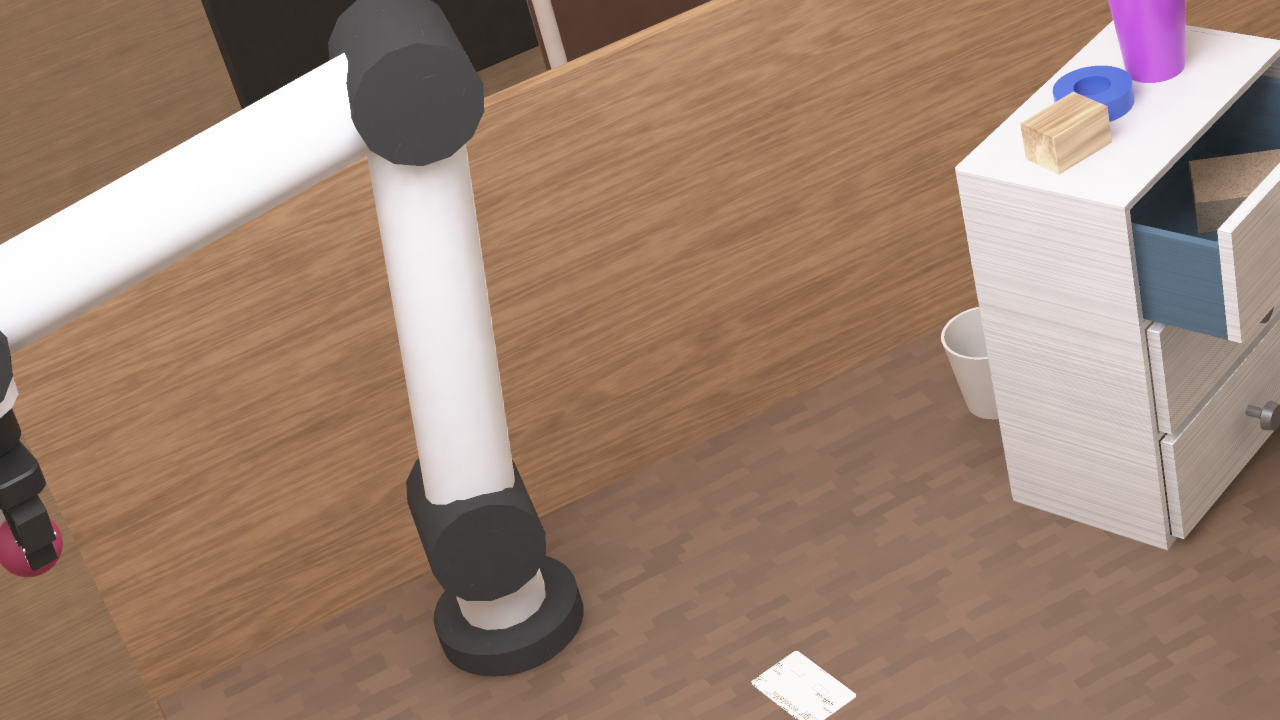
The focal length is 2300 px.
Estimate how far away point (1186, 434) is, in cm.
200.1
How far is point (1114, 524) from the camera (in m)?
2.081
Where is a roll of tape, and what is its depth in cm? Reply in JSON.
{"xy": [1099, 88], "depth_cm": 198.8}
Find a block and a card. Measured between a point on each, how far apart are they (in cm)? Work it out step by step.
Block: at (1066, 133), depth ≈ 189.2 cm
Card: at (803, 688), depth ≈ 201.7 cm
Offset across the image ≈ 51.8 cm
Depth offset = 201.7 - 189.2 = 12.5 cm
Total distance = √(offset across the image² + depth offset²) = √(51.8² + 12.5²) = 53.3 cm
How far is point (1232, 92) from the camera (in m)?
1.947
